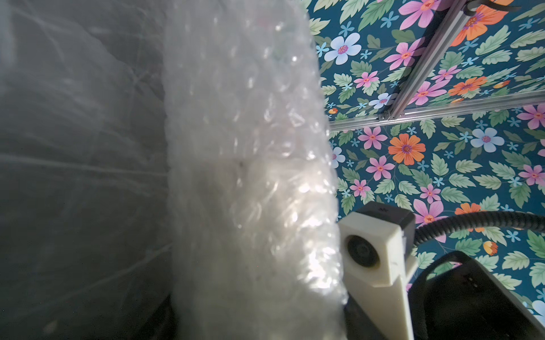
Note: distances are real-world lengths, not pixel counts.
Can you estimate how far the spot at (102,257) is from the spot at (140,291)?
About 1.0 inches.
What is the distance between the camera and the spot at (247,110)?
About 2.1 inches.
Please determine how far apart the spot at (247,110) and the spot at (441,85) are.
About 31.3 inches.
The spot at (140,291) — depth?
About 3.3 inches.
Ranking the spot at (441,85) and the spot at (102,257) by distance from the camera, which comes out farther?
The spot at (441,85).
